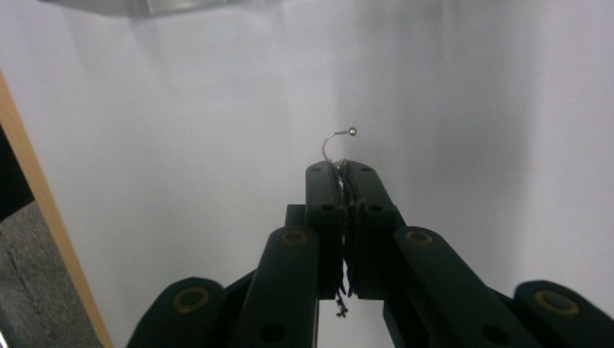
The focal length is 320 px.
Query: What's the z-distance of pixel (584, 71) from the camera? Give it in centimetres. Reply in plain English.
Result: Pixel (584, 71) is at a depth of 14.3 cm.
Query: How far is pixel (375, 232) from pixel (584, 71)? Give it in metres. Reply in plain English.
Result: Going straight from pixel (375, 232) to pixel (584, 71) covers 0.143 m.
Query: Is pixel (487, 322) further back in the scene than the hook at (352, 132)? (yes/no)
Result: No.
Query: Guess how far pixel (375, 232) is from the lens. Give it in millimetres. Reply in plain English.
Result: Along the camera's viewing axis, pixel (375, 232) is 75 mm out.
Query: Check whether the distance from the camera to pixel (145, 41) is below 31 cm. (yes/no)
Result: Yes.
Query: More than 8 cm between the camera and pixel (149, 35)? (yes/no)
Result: Yes.
